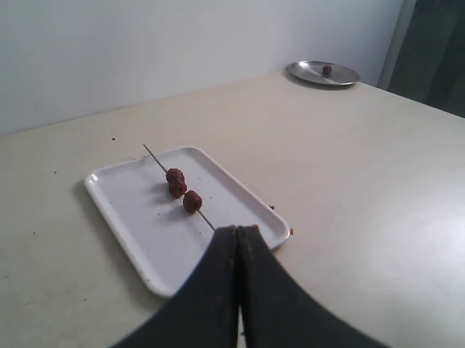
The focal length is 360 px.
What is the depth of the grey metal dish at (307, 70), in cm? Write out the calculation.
Actual span: about 19.8 cm
Edges: (288, 67), (359, 79)
Span in the image = sqrt((359 - 288)^2 + (79 - 67)^2) = 72 px
Depth = focal length * actual span / span in the image = 360 * 19.8 / 72 = 99.0 cm
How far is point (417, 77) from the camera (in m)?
1.340
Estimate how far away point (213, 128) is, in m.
0.704
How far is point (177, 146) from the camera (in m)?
0.637
